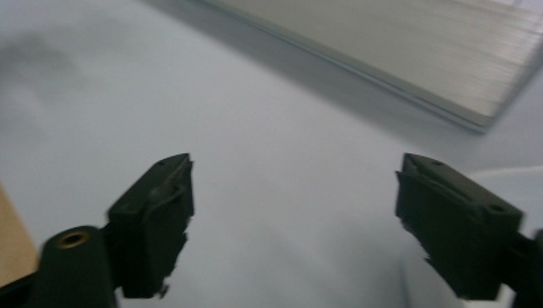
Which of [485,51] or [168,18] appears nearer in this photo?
[485,51]

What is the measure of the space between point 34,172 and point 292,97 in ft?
0.689

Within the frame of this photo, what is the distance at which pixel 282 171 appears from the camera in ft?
0.675

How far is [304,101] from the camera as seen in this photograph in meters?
0.242

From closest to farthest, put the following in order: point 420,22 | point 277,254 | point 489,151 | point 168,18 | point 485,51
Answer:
point 277,254
point 489,151
point 485,51
point 420,22
point 168,18

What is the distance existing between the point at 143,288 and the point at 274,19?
0.278 m

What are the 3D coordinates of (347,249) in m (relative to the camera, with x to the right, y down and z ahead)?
(0.045, 0.056, 0.171)

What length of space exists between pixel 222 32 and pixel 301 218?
222 millimetres

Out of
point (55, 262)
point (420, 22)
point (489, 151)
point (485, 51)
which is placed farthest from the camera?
point (420, 22)

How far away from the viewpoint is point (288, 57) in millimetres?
278

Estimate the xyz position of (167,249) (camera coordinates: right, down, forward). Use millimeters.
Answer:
(-27, 24, 74)

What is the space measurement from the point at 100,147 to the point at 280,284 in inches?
6.90

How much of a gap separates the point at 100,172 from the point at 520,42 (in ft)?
1.157

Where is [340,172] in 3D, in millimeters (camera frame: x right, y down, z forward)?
(47, 13, 201)

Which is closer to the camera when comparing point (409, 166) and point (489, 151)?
point (409, 166)

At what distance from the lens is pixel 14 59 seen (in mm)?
310

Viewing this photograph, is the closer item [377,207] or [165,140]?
[377,207]

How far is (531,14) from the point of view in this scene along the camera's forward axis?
10.39 inches

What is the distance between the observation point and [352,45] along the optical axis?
256mm

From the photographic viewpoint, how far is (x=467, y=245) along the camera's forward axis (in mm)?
69

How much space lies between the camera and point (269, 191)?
197 millimetres

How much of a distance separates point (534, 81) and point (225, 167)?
253 millimetres

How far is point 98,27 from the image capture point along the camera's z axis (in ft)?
1.097
